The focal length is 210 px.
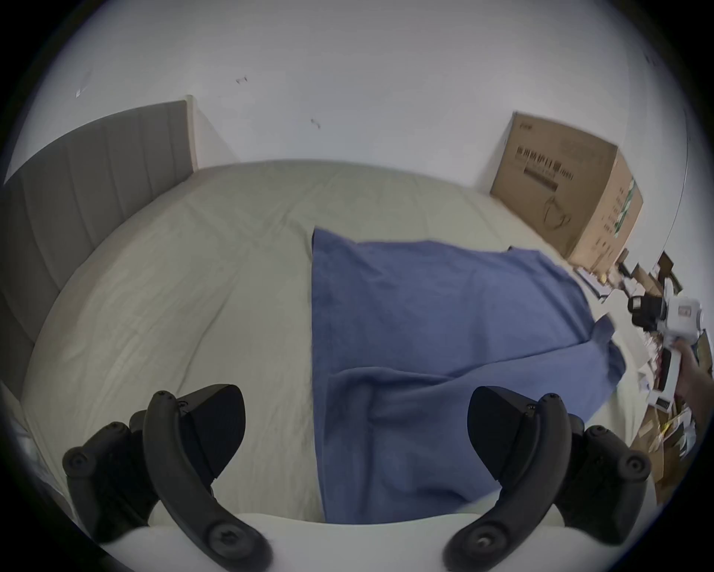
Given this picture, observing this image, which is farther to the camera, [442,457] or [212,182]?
[212,182]

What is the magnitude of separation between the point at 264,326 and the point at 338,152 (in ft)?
2.834

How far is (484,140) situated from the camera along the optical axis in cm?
74.5

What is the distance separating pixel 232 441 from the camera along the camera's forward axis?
0.203 feet

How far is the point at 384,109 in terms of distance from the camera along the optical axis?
2.206ft

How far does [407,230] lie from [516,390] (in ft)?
1.065

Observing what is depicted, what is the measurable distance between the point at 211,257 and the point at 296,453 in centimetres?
28.3

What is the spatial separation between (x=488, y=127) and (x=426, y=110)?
335 millimetres

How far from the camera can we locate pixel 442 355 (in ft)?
0.671

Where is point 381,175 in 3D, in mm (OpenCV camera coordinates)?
(88, -408, 704)

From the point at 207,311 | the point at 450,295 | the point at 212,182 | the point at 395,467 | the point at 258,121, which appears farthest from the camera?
the point at 258,121

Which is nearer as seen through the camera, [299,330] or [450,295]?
[299,330]

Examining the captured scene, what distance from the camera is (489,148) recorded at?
77.5cm

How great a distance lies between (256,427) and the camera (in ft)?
0.432

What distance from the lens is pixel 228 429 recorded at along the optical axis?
0.063 meters

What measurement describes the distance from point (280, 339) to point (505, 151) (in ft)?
4.124

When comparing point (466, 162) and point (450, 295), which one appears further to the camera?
point (466, 162)

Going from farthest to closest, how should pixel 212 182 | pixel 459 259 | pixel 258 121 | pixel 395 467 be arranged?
pixel 258 121
pixel 212 182
pixel 459 259
pixel 395 467

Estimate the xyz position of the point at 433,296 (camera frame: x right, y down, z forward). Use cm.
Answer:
(10.0, 1.3, 26.7)

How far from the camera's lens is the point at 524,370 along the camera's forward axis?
0.632 ft

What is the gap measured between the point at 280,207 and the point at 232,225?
10.8 cm

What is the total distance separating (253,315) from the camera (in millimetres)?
210

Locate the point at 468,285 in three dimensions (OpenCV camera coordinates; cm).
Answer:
(17.0, -0.2, 29.5)
